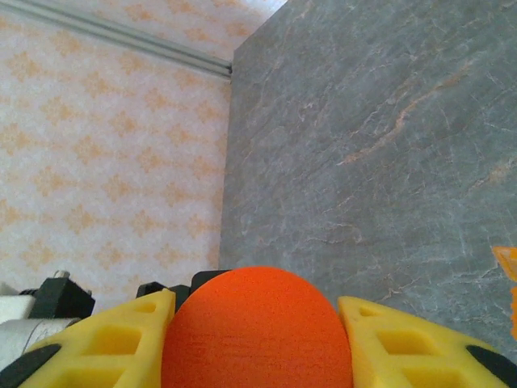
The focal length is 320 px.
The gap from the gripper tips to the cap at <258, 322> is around 0.019 m.
